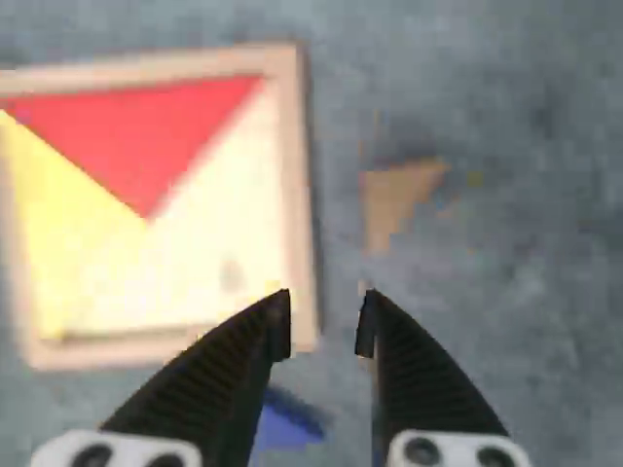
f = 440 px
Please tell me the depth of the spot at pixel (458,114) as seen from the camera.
169 millimetres
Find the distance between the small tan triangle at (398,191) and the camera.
181 millimetres
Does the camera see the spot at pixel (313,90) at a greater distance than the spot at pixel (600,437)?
no
